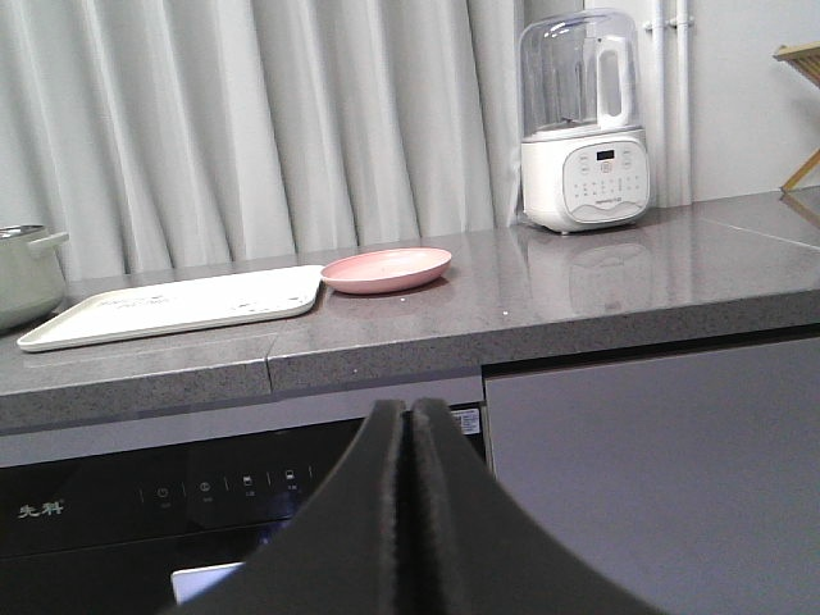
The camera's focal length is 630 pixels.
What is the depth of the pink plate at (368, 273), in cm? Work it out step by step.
True size ≈ 17.5 cm
Edge pixels: (323, 280), (449, 262)
Apparent size = √((449 - 323)² + (280 - 262)²) = 127 px
Distance = focal length · true size / apparent size = 630 · 17.5 / 127 = 86.8 cm
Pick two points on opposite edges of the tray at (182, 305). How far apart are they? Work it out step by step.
True size ≈ 37.8 cm
Edge pixels: (40, 325), (318, 287)
Apparent size = √((318 - 40)² + (325 - 287)²) = 281 px
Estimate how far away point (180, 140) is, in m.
1.229
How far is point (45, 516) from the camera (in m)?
0.719
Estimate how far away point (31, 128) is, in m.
1.239
